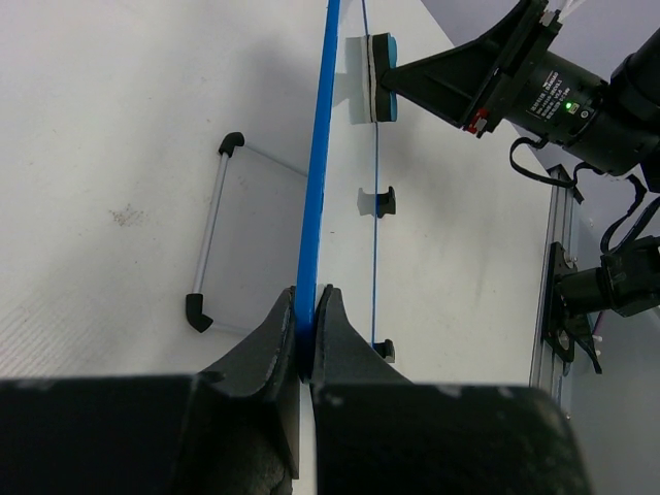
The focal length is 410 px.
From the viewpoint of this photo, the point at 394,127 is 48 centimeters away.
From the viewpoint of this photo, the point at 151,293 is 25 centimeters away.
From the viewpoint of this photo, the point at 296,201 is 35 centimeters away.
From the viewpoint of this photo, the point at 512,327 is 50 centimeters away.
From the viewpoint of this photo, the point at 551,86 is 30 centimeters away.
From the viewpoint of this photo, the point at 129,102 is 28 centimeters away.
